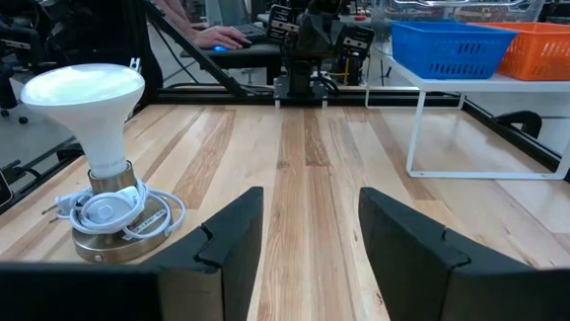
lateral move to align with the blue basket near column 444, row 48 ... 184 millimeters right
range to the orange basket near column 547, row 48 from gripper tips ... 417 millimeters
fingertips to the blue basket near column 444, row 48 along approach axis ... 305 millimeters
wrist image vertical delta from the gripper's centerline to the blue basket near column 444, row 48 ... 30 millimeters up
